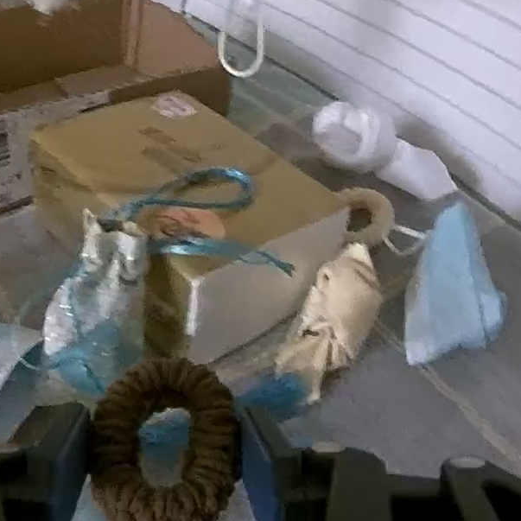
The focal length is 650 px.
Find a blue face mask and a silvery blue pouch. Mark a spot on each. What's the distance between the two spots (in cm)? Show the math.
Blue face mask: at (449, 291), depth ≈ 28.7 cm
Silvery blue pouch: at (101, 309), depth ≈ 23.8 cm
Offset in the image plane ≈ 15.9 cm
Depth offset = 28.7 - 23.8 = 4.9 cm
Total distance = sqrt(offset in the image plane^2 + depth offset^2) = sqrt(15.9^2 + 4.9^2) = 16.6 cm
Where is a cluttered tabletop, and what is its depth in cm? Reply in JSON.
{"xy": [503, 378], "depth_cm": 28.9}
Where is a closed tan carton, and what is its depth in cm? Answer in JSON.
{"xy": [174, 169], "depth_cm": 29.3}
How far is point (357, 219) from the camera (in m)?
0.37
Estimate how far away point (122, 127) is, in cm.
31.7
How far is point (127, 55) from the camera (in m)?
0.48
